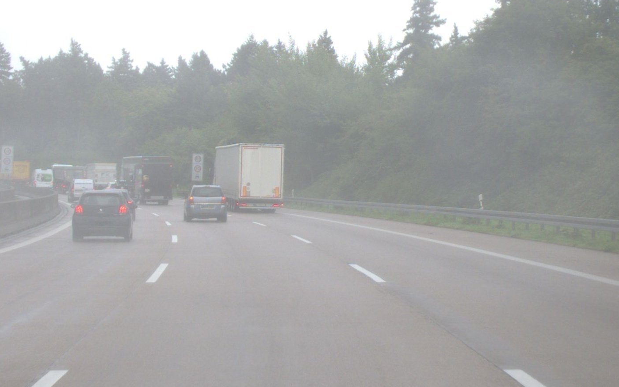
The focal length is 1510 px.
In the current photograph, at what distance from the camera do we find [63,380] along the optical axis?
12.0 metres

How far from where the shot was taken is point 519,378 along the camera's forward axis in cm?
1228

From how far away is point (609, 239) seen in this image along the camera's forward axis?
40.3 meters

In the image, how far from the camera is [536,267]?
29.3m

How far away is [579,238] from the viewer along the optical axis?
43.5 metres
